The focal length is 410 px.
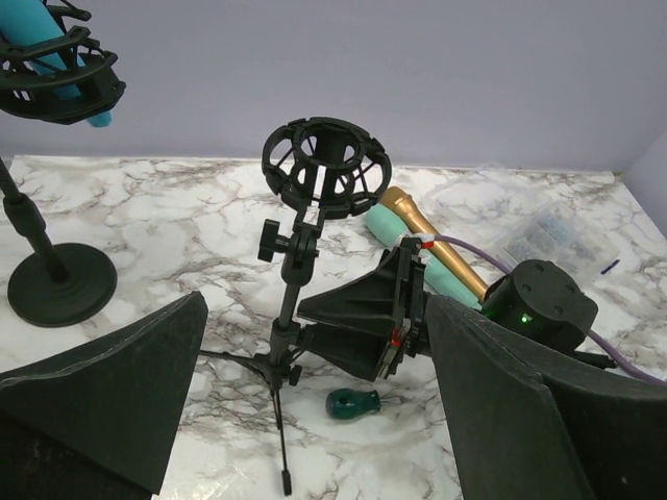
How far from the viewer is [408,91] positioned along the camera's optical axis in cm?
62.3

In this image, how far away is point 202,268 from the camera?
535 millimetres

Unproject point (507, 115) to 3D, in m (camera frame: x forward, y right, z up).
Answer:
(0.695, 0.293, 0.240)

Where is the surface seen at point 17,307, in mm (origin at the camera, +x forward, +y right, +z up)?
(444, -352, -58)

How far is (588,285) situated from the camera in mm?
660

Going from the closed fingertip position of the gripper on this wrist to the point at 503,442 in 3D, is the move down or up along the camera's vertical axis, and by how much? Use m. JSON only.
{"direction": "down", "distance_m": 0.021}

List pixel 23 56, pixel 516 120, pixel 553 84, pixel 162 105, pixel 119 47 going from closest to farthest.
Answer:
pixel 23 56 → pixel 119 47 → pixel 162 105 → pixel 553 84 → pixel 516 120

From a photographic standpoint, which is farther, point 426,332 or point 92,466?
point 426,332

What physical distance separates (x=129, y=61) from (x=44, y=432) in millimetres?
568

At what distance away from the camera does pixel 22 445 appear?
6.2cm

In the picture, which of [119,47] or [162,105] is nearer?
[119,47]

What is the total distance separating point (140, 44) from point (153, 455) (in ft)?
1.766

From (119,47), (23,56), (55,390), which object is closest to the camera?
(55,390)

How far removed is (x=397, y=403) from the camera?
0.483m

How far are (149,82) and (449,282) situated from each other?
49.0 cm

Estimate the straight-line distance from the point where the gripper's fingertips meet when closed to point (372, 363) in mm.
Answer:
234

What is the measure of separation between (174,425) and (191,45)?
519 millimetres

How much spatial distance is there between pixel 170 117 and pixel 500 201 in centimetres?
56.8

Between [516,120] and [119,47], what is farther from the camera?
[516,120]

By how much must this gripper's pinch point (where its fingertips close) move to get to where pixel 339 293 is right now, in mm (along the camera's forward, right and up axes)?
(201, 9, -14)

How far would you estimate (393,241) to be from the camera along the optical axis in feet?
1.940

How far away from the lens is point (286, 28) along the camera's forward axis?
51.4 centimetres

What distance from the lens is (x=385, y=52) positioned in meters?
0.565

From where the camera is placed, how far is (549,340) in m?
0.302

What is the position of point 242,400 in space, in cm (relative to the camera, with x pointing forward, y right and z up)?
(45.0, -10.4, -16.1)

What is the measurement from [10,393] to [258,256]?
193 mm

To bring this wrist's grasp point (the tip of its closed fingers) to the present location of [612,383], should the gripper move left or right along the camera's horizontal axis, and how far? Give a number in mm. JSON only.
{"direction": "right", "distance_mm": 54}
